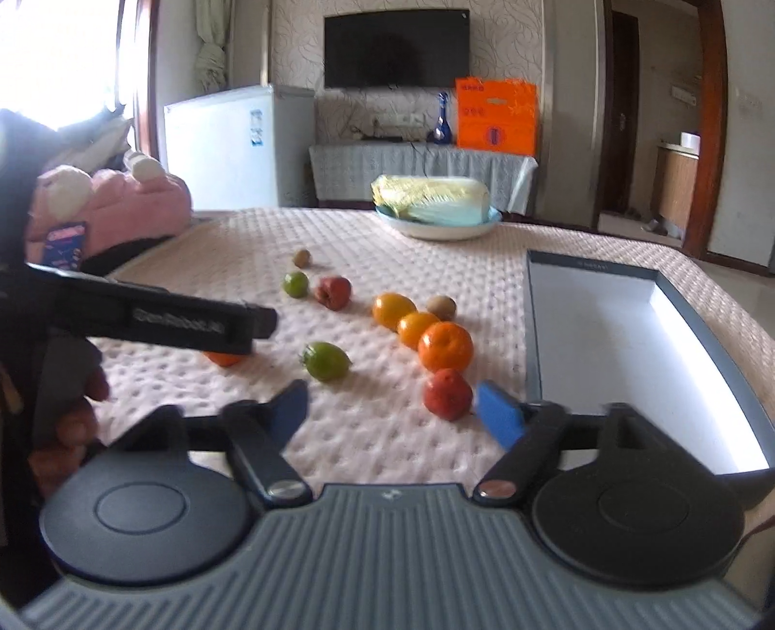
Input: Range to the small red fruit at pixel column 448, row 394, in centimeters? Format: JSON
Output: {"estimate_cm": 20.7}
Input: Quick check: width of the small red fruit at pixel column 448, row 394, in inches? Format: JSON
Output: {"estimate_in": 1.2}
